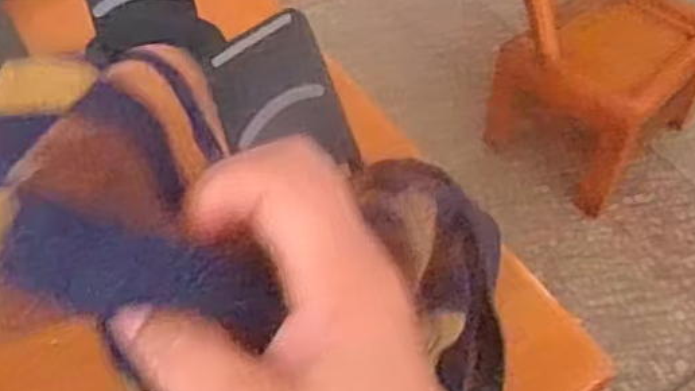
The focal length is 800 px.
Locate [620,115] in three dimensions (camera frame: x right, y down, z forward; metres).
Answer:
(0.432, -0.126, 1.229)

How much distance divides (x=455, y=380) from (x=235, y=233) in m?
0.176

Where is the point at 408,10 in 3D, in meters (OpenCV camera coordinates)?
(0.125, -0.376, 1.590)

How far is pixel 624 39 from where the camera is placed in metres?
1.350

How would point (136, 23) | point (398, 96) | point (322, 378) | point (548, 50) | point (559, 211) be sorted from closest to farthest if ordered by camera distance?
point (322, 378) → point (136, 23) → point (548, 50) → point (559, 211) → point (398, 96)

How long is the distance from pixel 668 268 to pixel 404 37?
68.9cm

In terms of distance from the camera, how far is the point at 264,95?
1.253ft

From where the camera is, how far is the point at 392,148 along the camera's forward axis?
481 millimetres

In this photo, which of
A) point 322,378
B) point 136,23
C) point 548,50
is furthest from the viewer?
point 548,50

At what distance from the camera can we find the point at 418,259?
341 mm

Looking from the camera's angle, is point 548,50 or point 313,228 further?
point 548,50

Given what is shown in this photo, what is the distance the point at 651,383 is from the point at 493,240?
0.858 metres

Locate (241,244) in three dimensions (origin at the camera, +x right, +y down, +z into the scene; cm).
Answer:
(-2.9, 1.4, 23.0)

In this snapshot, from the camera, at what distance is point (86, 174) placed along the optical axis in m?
0.219

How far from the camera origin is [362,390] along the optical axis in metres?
0.227

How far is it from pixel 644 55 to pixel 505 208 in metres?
0.363

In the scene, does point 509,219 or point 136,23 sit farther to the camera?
point 509,219

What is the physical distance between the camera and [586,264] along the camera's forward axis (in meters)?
1.270

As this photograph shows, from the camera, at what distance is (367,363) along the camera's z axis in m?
0.229

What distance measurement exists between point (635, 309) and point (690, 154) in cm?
33.4

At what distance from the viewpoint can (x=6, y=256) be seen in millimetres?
224

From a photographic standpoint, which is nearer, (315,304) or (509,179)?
(315,304)
